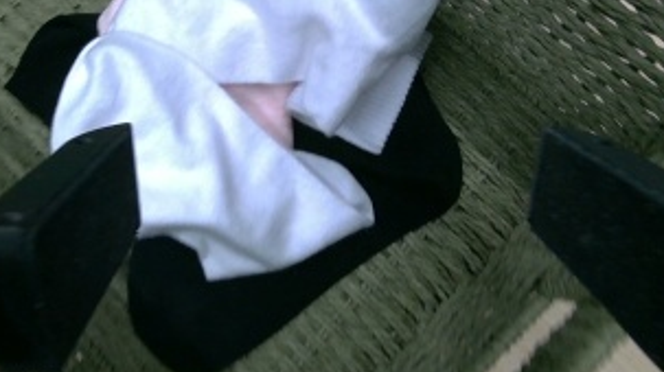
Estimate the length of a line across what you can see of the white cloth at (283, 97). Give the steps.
Real span ≈ 13.9 cm
Opposite edges: (96, 39), (389, 130)
Span in pixels = √((389 − 96)² + (130 − 39)²) = 307 px
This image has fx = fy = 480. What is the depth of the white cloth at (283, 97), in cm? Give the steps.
Distance = focal length × real span ÷ span in pixels = 480 × 13.9 ÷ 307 = 21.7 cm
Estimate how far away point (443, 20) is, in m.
0.26
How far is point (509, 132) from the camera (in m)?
0.24
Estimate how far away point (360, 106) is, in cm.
23.0
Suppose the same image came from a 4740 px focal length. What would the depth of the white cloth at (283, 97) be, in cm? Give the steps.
Distance = focal length × real span ÷ span in pixels = 4740 × 13.9 ÷ 307 = 214.6 cm
